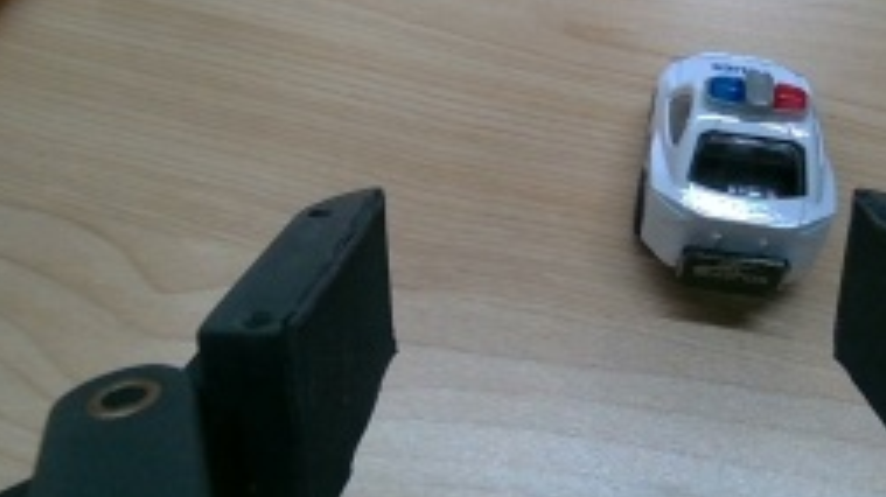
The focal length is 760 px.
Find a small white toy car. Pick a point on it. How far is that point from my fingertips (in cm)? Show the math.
Where the fingertips would meet: pixel (608, 257), depth: about 11.2 cm
Small white toy car: pixel (737, 190), depth: about 15.7 cm
Ahead = object depth - fingertip depth = 15.7 - 11.2 = 4.5 cm
Right of the fingertips: about 3.0 cm
Down from the fingertips: about -1.0 cm
Distance = sqrt(ahead^2 + right^2 + down^2) = sqrt(4.5^2 + 3.0^2 + (-1.0)^2) = 5.5 cm
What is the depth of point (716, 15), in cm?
23.0
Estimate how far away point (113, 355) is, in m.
0.164
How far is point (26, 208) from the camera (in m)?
0.185
